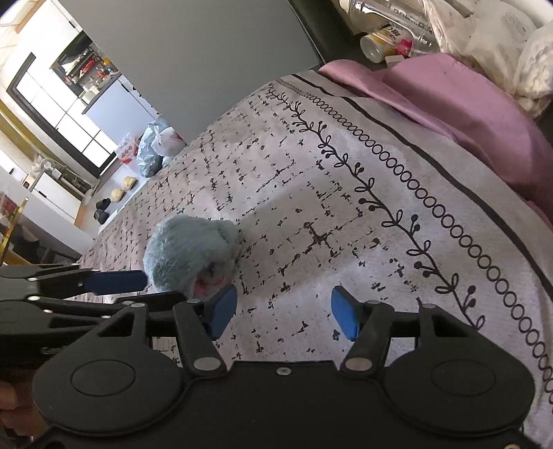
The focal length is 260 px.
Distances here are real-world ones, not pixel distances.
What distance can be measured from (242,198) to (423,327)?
10.23 inches

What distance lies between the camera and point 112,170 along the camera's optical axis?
2495 millimetres

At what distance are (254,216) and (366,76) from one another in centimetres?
24.1

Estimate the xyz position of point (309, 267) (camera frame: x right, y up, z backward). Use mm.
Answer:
(21, -32, -215)

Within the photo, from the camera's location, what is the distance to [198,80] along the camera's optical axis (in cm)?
115.8

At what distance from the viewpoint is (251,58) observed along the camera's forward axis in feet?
3.871

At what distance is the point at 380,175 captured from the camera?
0.708 ft

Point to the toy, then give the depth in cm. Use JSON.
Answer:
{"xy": [192, 257], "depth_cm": 21.1}

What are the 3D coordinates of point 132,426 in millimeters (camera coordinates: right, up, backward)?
(-29, -37, -32)

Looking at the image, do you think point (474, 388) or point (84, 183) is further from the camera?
point (84, 183)

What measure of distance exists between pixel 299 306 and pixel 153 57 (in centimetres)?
138.0

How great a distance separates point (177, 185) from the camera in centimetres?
40.6

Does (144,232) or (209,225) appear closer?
(209,225)

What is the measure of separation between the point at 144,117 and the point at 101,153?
99.1 centimetres

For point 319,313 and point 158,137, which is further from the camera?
point 158,137

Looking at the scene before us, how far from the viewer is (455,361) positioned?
5.0 cm

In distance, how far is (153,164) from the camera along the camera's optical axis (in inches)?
57.75

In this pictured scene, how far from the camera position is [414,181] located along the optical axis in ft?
0.637
